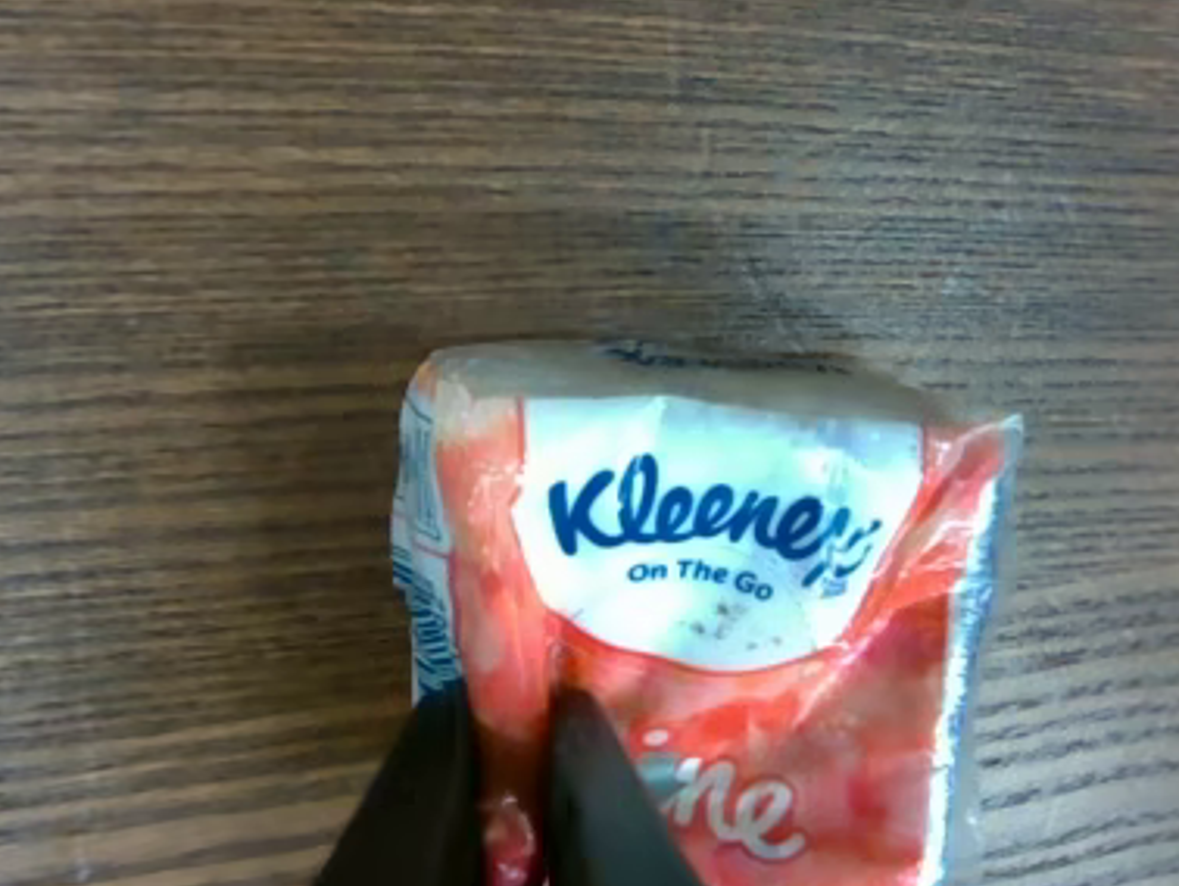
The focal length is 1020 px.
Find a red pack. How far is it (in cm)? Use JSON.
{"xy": [693, 528], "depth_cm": 8.5}
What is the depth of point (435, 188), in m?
0.098
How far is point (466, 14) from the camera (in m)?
0.095
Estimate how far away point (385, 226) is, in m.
0.097
